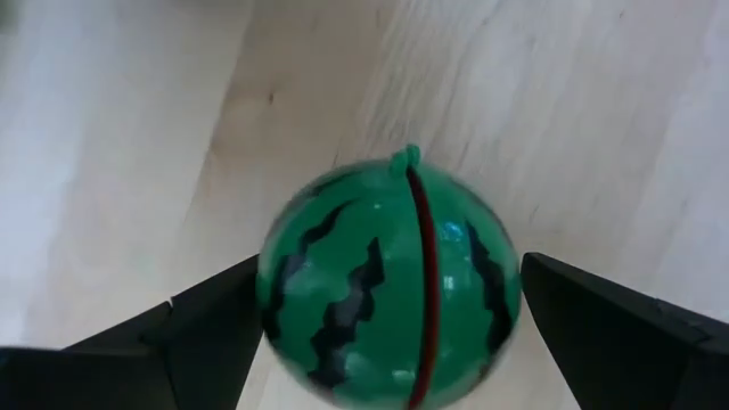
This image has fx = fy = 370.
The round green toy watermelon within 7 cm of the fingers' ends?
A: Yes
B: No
A: Yes
